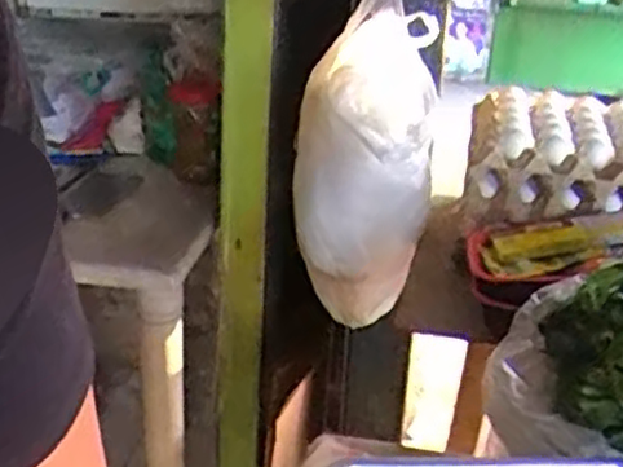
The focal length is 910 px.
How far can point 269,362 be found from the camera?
1.464m

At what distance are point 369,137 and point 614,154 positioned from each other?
0.963 ft

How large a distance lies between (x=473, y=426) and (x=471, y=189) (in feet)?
1.074

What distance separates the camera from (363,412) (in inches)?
55.10

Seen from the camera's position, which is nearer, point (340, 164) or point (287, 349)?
point (340, 164)

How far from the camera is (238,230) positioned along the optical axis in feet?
4.527

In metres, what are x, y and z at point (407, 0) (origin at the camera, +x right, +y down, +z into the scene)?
(0.124, -0.298, 1.179)

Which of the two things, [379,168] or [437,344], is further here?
[437,344]

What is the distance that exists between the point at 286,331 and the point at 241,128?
331 mm

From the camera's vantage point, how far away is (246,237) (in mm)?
1389

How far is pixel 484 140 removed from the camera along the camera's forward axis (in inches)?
42.69

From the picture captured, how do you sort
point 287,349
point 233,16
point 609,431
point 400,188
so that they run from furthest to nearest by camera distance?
1. point 287,349
2. point 233,16
3. point 400,188
4. point 609,431

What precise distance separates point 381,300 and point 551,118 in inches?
11.89

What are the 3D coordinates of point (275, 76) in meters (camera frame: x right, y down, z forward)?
(-0.050, -0.219, 1.287)

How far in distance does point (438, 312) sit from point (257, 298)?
1.502 ft

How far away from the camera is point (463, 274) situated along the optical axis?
1.031 metres

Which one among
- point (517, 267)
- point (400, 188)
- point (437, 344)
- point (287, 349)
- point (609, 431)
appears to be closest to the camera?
point (609, 431)

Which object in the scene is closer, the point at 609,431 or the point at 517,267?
the point at 609,431

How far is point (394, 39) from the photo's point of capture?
1.166 meters

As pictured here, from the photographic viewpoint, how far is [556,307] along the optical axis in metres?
0.818

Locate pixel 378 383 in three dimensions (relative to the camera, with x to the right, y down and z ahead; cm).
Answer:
(10.0, 22.5, 136.8)

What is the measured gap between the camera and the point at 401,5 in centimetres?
117.5

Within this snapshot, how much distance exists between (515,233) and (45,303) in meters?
0.796
